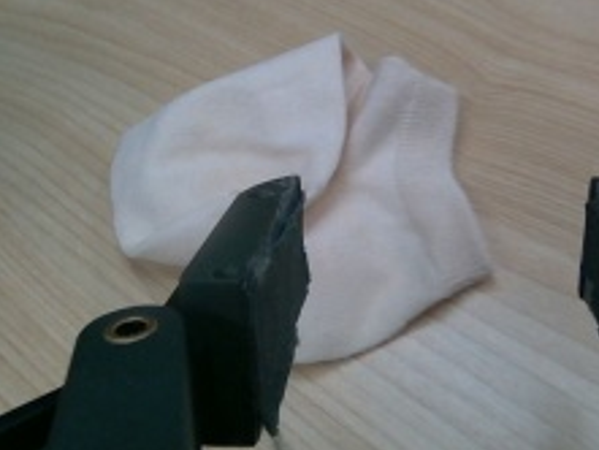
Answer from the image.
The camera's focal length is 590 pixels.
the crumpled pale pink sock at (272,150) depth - 187 millimetres.
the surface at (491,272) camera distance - 157 millimetres.
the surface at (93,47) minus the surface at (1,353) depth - 77 millimetres.
